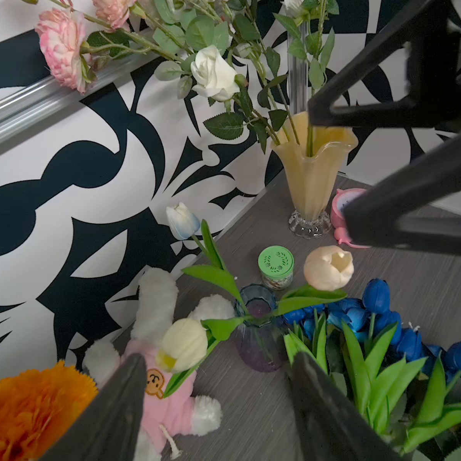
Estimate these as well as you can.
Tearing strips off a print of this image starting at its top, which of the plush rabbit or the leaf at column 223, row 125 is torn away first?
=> the leaf
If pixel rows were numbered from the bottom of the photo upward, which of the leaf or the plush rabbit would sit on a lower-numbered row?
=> the plush rabbit
